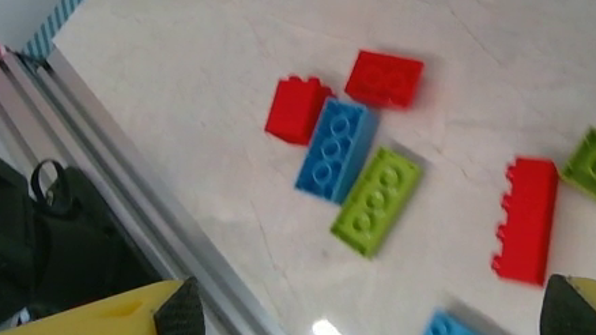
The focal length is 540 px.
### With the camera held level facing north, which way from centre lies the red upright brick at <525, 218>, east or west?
east

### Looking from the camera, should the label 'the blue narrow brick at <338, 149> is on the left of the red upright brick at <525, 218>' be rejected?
no

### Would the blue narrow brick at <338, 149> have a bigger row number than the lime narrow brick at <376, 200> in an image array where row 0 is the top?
no

